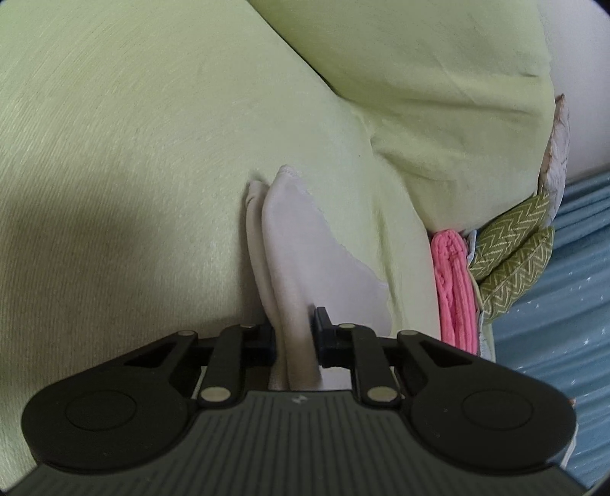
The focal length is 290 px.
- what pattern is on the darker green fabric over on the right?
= pale zigzag chevrons
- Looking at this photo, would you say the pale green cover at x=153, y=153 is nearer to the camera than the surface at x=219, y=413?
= nope
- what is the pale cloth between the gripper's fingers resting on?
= it's resting on a pale green fabric surface that looks like a bed.
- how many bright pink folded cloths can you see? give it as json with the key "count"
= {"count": 1}
